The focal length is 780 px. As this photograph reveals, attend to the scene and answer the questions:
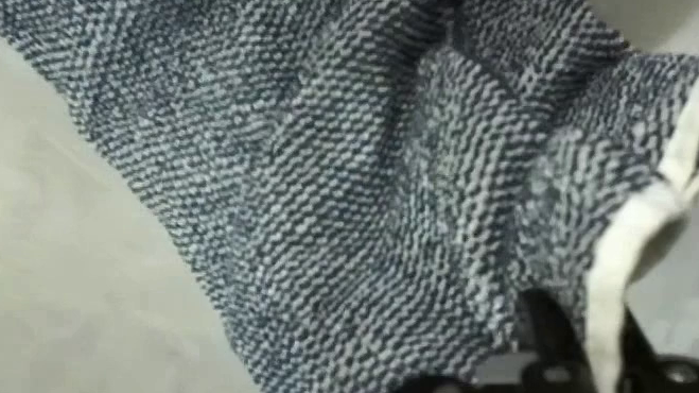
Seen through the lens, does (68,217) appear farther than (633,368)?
Yes

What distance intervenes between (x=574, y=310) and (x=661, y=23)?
0.488ft

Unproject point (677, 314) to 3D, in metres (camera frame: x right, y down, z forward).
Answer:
(0.128, 0.046, 0.290)

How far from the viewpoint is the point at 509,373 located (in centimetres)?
13.4

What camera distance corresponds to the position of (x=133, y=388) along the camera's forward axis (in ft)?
1.137

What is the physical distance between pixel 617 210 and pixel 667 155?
2.3cm

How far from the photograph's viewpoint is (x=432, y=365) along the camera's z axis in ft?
0.568

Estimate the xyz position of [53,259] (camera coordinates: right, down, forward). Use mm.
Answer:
(-118, 26, 327)

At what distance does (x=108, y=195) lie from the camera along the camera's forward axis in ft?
1.023

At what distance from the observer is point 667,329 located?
294 millimetres

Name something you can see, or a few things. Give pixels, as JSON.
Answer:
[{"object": "towel", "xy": [266, 146]}]

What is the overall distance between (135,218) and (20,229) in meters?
0.048

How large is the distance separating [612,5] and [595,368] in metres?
0.157

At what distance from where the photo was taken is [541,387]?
0.119 meters

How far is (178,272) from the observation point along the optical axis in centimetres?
31.9

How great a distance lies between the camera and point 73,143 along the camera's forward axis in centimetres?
30.7

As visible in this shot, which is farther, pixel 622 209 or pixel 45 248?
pixel 45 248
